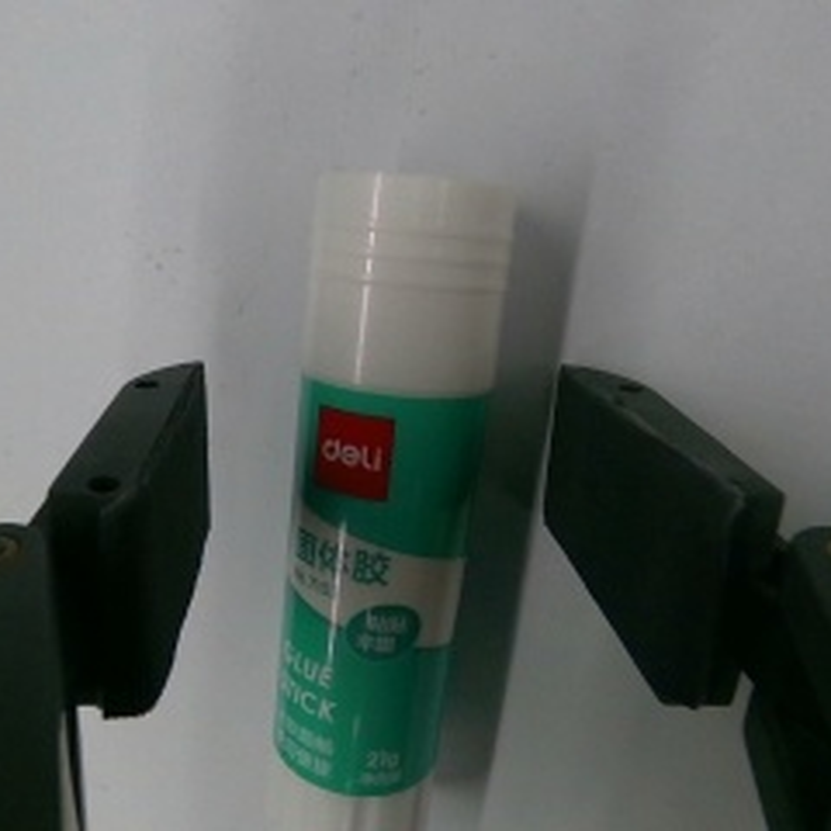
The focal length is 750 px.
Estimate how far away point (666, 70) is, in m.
0.094
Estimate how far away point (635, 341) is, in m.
0.101
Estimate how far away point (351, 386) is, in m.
0.093
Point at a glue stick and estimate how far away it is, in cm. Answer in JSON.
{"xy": [410, 237], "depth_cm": 8.7}
